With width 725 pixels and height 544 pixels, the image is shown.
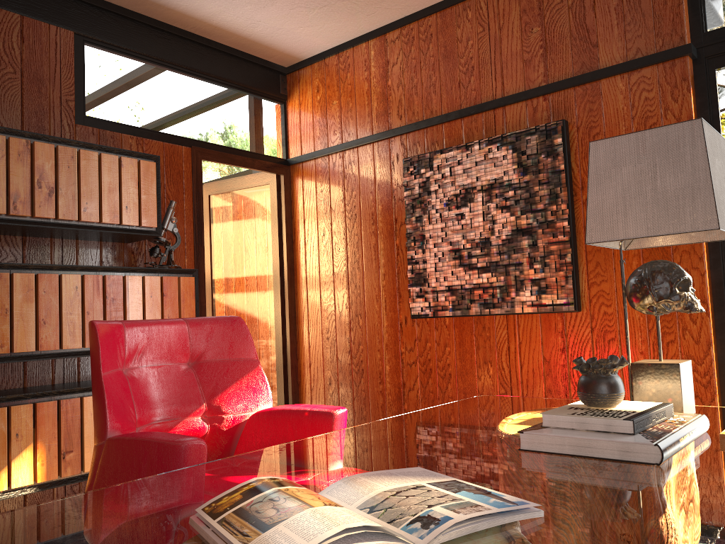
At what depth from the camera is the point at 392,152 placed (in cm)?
354

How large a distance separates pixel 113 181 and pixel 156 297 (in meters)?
0.55

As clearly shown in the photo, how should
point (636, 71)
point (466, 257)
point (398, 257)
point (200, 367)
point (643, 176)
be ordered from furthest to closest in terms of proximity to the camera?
point (398, 257)
point (466, 257)
point (636, 71)
point (200, 367)
point (643, 176)

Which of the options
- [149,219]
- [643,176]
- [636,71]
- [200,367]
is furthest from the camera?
[149,219]

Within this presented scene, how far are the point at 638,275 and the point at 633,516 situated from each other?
0.93 meters

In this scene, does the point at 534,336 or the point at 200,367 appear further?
the point at 534,336

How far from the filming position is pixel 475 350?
3163mm

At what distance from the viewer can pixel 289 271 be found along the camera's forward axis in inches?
157

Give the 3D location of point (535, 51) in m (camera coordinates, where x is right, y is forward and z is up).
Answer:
(0.82, 2.99, 1.05)

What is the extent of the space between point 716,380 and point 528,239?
96cm

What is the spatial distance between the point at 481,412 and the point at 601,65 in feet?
5.85

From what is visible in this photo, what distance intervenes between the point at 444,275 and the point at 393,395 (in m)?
0.77

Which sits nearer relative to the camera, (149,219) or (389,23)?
(149,219)

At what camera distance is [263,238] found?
4123 millimetres

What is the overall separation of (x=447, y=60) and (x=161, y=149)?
62.8 inches

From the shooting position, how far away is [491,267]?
3.04 meters

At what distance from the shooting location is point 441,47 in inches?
132

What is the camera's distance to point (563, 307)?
9.17 ft

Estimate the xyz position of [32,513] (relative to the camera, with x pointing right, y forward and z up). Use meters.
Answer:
(-0.54, 1.02, -0.39)

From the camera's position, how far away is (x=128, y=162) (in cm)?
287

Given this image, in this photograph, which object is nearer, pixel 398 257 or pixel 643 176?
pixel 643 176

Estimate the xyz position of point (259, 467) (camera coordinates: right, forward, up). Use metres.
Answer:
(-0.21, 1.27, -0.39)

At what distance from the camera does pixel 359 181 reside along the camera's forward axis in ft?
12.1
